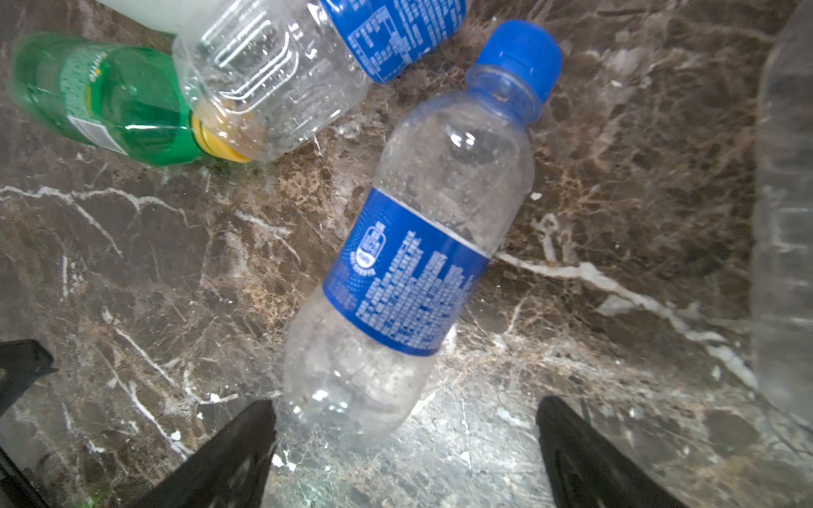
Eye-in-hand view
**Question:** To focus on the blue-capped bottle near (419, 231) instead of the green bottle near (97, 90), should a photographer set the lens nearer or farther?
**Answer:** nearer

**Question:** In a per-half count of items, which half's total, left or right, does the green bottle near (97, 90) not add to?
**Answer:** right

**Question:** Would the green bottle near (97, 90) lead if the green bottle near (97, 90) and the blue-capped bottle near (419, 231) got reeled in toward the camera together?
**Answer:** no

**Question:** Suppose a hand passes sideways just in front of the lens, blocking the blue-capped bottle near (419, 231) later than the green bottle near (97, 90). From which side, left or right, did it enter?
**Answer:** left

